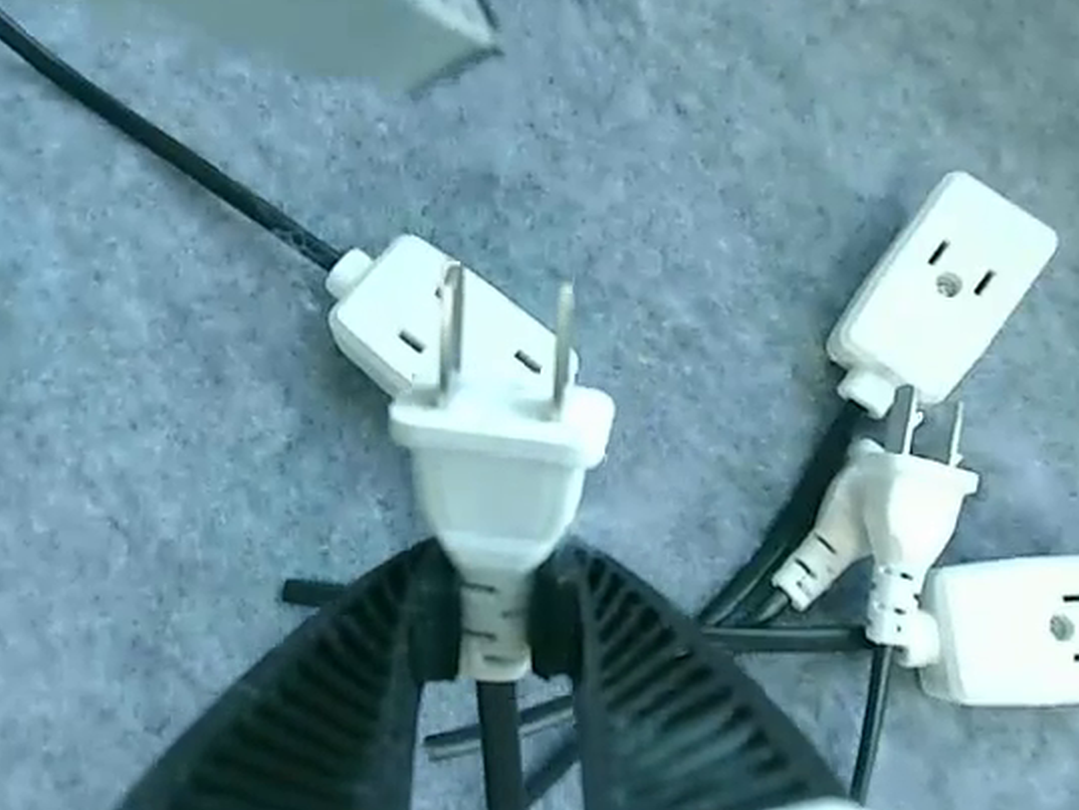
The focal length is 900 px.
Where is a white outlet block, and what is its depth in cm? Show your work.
Pixel: (1033, 630)
Edge pixels: (1044, 557), (1051, 703)
Apparent span = sqrt((1051 - 1044)^2 + (703 - 557)^2) = 146 px
Actual span: about 2.9 cm
Depth = focal length * actual span / apparent span = 900 * 2.9 / 146 = 17.9 cm
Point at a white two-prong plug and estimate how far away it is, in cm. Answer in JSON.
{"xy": [503, 449], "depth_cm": 10.6}
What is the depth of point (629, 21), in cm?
23.5
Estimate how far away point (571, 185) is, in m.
0.221
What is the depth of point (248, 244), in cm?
20.8
